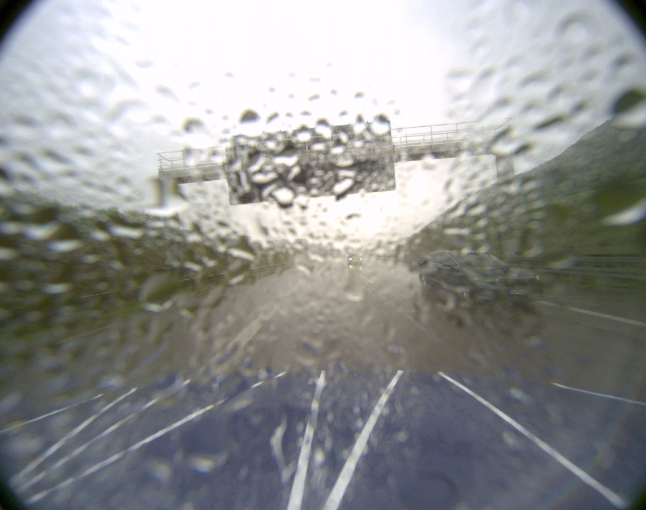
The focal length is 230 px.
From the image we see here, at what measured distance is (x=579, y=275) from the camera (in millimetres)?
9185

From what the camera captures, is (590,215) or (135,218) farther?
(590,215)

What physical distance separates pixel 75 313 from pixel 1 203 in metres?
11.9

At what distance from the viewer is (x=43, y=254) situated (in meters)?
9.64

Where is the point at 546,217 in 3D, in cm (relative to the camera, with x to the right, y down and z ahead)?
(4559, -820, 4657)

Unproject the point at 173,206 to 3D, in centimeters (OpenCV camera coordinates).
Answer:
(-966, -326, 1454)

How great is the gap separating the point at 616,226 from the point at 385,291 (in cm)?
4151

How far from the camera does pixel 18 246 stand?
935cm

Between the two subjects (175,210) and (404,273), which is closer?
(404,273)

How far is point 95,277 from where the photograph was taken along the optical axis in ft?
32.6

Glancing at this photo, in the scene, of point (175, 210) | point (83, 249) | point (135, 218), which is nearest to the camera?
point (83, 249)

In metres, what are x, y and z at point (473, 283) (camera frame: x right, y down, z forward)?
(5.42, 0.93, 8.26)

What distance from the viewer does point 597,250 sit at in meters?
27.6

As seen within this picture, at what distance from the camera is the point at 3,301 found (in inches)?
266

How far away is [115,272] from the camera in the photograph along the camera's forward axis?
1116 centimetres

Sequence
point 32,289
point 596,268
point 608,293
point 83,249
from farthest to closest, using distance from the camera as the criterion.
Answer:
1. point 83,249
2. point 596,268
3. point 608,293
4. point 32,289

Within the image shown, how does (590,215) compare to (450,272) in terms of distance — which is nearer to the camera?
(450,272)

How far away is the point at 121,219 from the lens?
53.5 feet

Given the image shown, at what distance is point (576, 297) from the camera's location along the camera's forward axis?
9.30 metres

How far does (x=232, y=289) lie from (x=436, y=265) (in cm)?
985

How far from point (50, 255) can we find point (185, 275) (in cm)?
563

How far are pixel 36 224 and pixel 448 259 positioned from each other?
1985 centimetres

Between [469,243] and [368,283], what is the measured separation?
59.2 metres
